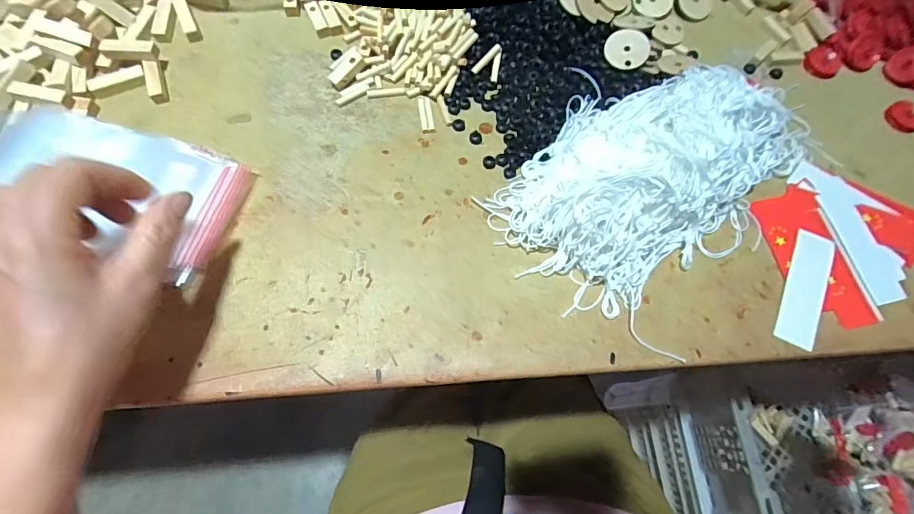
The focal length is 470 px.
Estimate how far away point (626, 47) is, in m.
0.370
